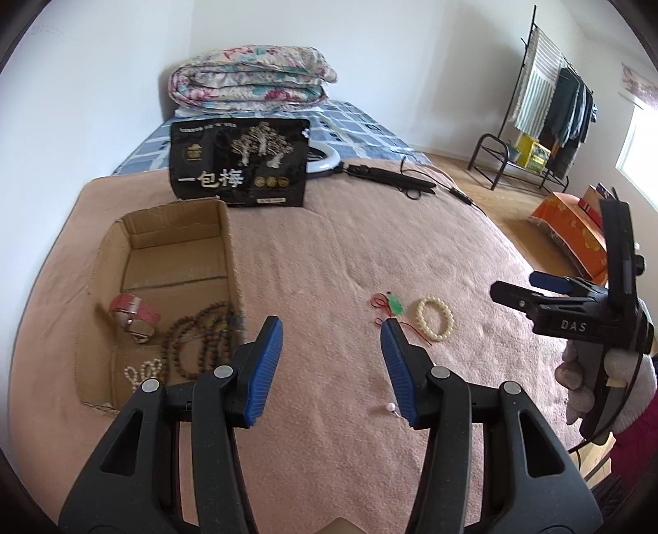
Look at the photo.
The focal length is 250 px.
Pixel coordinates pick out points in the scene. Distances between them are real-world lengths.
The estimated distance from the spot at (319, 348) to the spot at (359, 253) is 161 mm.
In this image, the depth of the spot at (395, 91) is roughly 1407 mm.
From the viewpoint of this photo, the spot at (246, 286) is 297 mm away.
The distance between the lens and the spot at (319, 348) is 255 mm.
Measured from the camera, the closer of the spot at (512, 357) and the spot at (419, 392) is the spot at (419, 392).
